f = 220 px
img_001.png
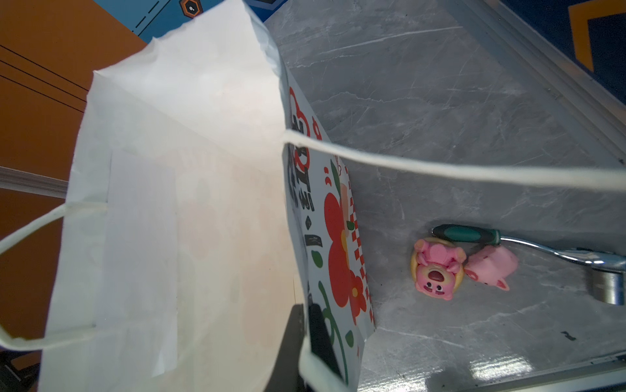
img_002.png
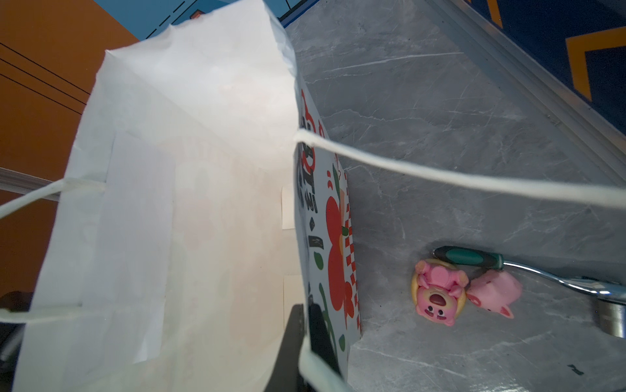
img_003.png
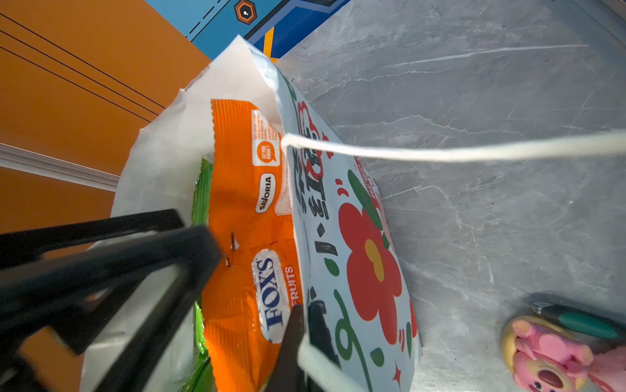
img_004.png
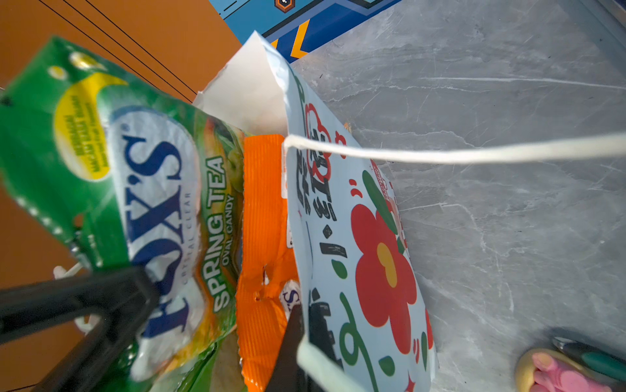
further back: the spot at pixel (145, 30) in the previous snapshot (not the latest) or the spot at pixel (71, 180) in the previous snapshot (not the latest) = the spot at pixel (71, 180) in the previous snapshot (not the latest)
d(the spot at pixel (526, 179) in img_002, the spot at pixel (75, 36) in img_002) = 0.819 m
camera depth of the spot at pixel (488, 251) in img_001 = 0.228 m
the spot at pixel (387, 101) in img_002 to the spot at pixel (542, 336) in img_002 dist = 0.320 m
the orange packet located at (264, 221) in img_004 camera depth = 0.106 m
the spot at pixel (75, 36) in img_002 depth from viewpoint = 0.459 m
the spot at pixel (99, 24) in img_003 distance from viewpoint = 0.428 m
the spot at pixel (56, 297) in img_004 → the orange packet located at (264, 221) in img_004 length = 0.068 m
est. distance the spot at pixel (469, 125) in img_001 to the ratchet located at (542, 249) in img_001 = 0.152 m
